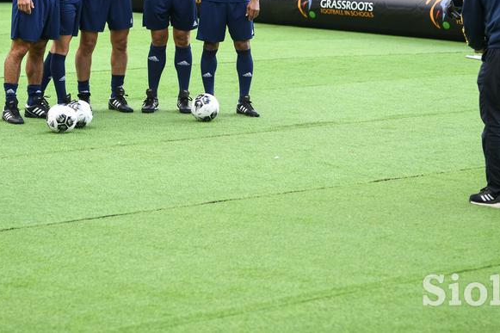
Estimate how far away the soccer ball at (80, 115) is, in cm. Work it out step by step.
Opposite edges: (75, 100), (84, 127)
Physical span ≈ 21.2 cm
Span in pixels = sqrt((84 - 75)^2 + (127 - 100)^2) = 28 px
Focal length ≈ 1100 px
Distance from the camera = focal length * physical span / span in pixels = 1100 * 21.2 / 28 = 832.9 cm
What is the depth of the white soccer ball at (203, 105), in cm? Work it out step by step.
Opposite edges: (191, 107), (219, 107)
Physical span ≈ 22.5 cm
Span in pixels = 219 - 191 = 28 px
Distance from the camera = focal length * physical span / span in pixels = 1100 * 22.5 / 28 = 883.9 cm
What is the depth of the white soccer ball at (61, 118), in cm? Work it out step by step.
Opposite edges: (46, 118), (77, 118)
Physical span ≈ 22.6 cm
Span in pixels = 77 - 46 = 31 px
Distance from the camera = focal length * physical span / span in pixels = 1100 * 22.6 / 31 = 801.9 cm
